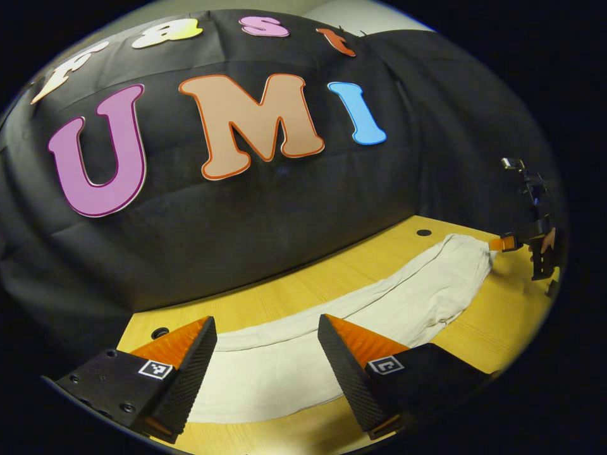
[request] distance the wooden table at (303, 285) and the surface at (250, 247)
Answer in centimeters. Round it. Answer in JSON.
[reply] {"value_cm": 17}
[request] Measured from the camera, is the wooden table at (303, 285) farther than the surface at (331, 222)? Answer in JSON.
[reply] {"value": false}
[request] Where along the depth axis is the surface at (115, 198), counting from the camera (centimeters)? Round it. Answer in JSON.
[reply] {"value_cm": 28}
